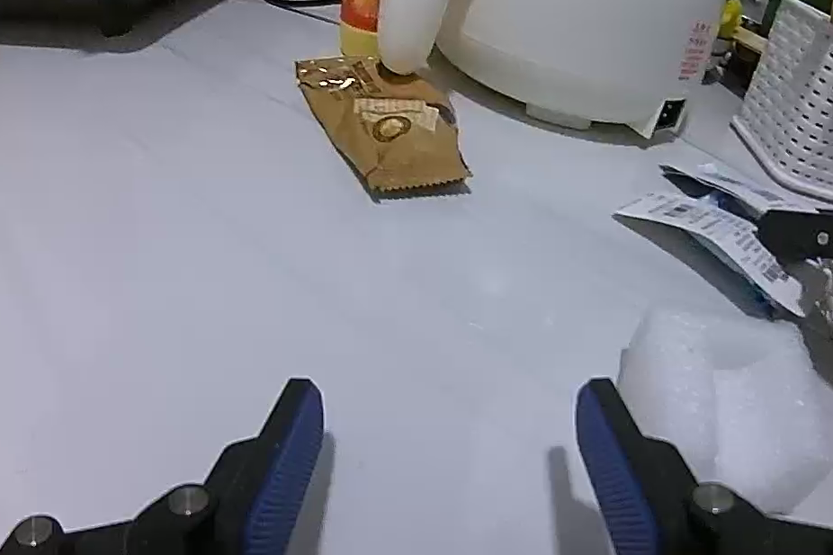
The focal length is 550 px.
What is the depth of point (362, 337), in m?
0.17
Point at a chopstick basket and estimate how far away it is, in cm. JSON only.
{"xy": [826, 111], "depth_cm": 28.0}
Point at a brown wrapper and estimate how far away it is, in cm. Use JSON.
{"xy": [387, 122], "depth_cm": 24.2}
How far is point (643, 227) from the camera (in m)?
0.25
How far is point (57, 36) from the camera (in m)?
0.32
